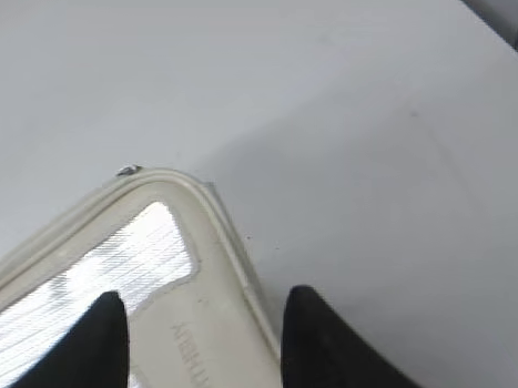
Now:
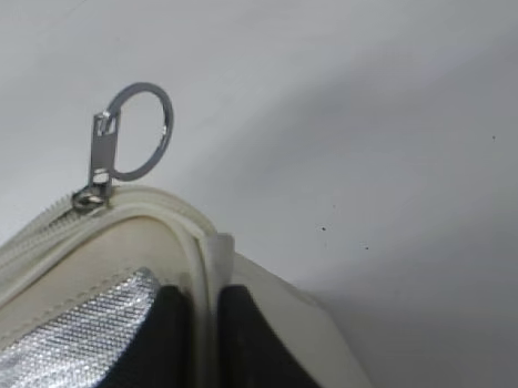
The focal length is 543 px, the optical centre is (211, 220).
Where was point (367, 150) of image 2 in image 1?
[275, 187]
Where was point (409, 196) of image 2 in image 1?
[301, 215]
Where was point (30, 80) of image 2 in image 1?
[22, 140]
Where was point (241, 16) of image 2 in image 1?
[189, 101]
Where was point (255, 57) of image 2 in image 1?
[200, 128]
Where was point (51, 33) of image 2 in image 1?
[40, 106]
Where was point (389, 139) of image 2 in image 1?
[288, 180]
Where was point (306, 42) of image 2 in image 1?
[234, 120]
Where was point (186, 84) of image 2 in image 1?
[150, 145]
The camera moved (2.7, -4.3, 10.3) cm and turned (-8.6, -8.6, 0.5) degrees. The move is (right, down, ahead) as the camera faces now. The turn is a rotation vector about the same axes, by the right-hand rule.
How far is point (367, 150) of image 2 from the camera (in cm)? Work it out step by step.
Match in image 1: (275, 187)
Lens distortion: small
Without the rotation = (275, 187) rotated by (8.6, 8.6, -0.5) degrees = (362, 100)
Disparity in y = 100 - 150 = -50 px
Pixels from centre = 100 - 220 = -120 px
Depth = (focal length * move down - pixels from centre * move ahead) / disparity = (543 * (-4.3) - (-120) * 10.3) / (-50) = (-2334.9 - (-1236)) / (-50) = -1098.9 / (-50) = 22.0 cm
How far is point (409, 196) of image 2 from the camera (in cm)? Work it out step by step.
Match in image 1: (301, 215)
Lens distortion: small
Without the rotation = (301, 215) rotated by (8.6, 8.6, -0.5) degrees = (389, 130)
Disparity in y = 130 - 196 = -66 px
Pixels from centre = 130 - 220 = -90 px
Depth = (focal length * move down - pixels from centre * move ahead) / disparity = (543 * (-4.3) - (-90) * 10.3) / (-66) = (-2334.9 - (-927)) / (-66) = -1407.9 / (-66) = 21.3 cm
